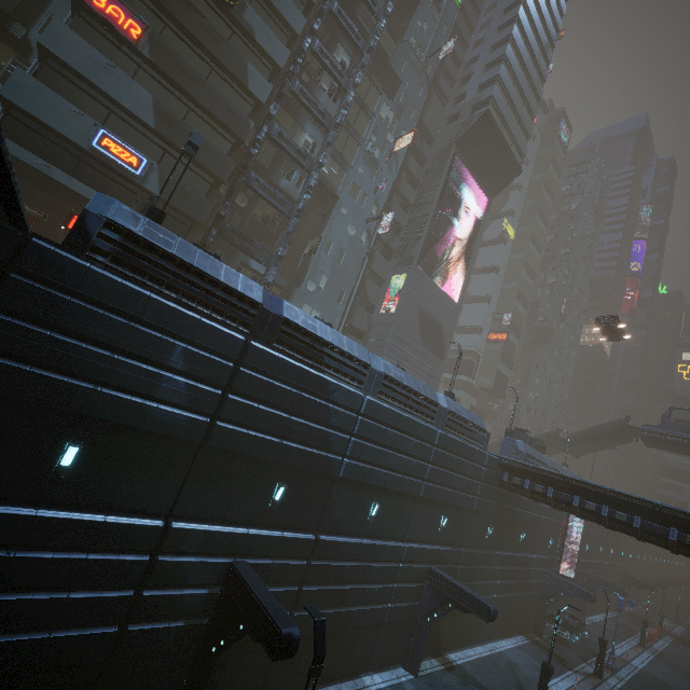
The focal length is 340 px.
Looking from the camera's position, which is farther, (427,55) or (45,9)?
(427,55)

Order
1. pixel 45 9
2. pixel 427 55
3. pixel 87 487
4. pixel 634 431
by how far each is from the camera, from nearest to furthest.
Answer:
1. pixel 87 487
2. pixel 45 9
3. pixel 427 55
4. pixel 634 431

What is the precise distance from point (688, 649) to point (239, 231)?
66.6 meters

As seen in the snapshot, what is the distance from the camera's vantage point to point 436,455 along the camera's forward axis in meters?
18.7

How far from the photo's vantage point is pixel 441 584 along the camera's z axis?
18000 millimetres

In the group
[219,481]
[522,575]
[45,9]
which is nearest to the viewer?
[219,481]

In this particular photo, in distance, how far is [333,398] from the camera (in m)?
14.0

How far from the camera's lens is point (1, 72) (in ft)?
54.0

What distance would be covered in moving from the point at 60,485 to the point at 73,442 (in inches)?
43.2

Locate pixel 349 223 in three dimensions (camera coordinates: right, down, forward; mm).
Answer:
(427, -10673, 30359)

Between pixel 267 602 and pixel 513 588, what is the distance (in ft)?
79.6

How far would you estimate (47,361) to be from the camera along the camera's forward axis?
8.35 meters

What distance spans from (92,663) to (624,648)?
45.8 metres

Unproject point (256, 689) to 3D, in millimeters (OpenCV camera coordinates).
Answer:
(-3257, 12613, 12633)

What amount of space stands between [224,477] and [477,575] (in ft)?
63.8

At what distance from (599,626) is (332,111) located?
57.6m

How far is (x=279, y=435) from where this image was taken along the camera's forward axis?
1253 cm

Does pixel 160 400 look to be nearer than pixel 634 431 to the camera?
Yes

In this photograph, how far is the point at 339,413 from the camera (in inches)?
561

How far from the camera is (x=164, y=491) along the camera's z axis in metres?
10.3

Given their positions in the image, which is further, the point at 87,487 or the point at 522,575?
the point at 522,575

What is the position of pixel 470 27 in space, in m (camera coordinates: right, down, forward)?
(15.94, -40.29, 43.78)

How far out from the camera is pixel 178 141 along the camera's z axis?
18656 mm
